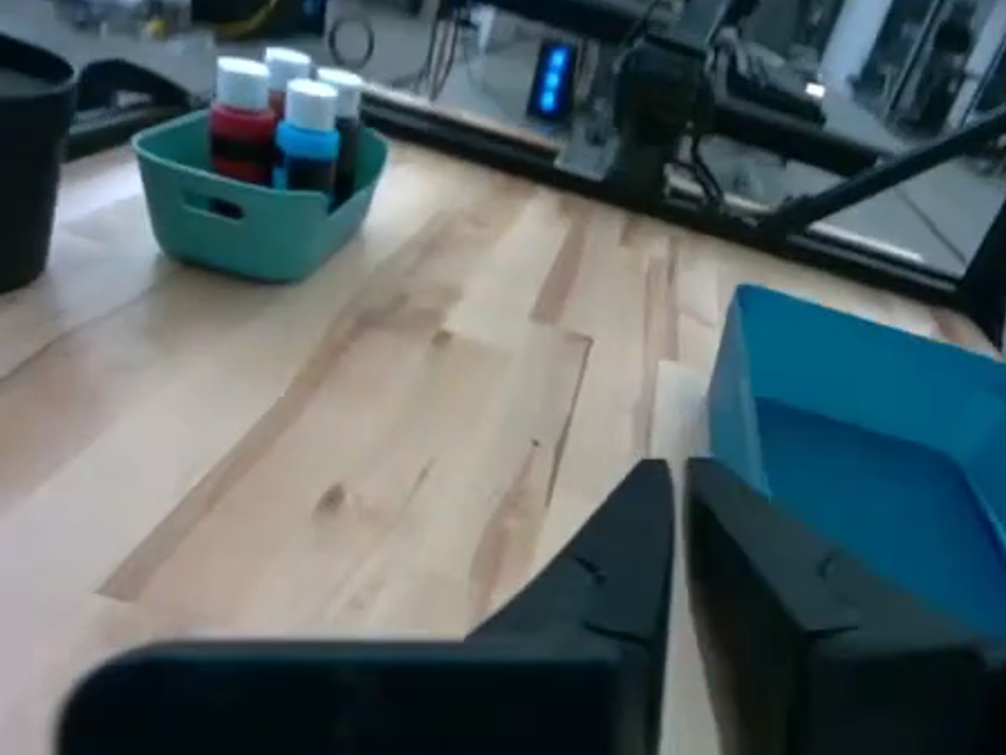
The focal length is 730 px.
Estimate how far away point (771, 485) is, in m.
0.38
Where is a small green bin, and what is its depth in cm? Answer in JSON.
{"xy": [245, 229], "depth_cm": 38.6}
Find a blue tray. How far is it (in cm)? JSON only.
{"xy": [863, 411], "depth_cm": 45.7}
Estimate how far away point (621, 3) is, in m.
1.07
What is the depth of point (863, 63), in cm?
488.8
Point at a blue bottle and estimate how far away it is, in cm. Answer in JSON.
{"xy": [305, 135], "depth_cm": 40.8}
